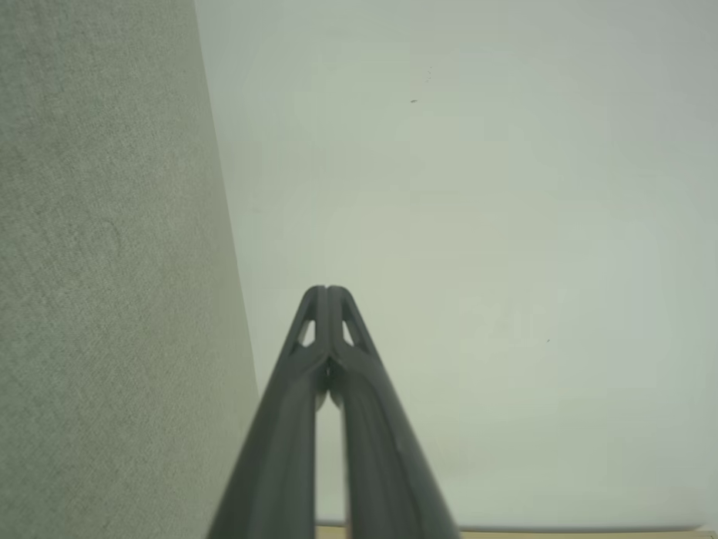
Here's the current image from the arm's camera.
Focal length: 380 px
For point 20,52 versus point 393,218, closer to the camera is point 20,52.
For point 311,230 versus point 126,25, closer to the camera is point 126,25.
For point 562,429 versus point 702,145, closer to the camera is point 702,145.
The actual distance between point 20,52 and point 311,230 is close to 16.5 in.
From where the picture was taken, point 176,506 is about 11.2 in away.
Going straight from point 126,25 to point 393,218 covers 15.2 in.
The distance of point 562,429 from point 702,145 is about 19.9 in.
